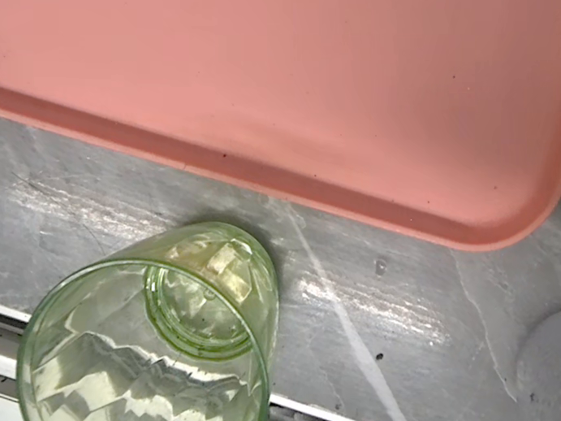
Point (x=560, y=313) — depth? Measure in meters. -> Looks like 0.221m.
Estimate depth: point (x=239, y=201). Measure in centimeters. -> It's roughly 23.5cm from the lens.
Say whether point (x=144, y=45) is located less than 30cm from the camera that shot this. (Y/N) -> Y.
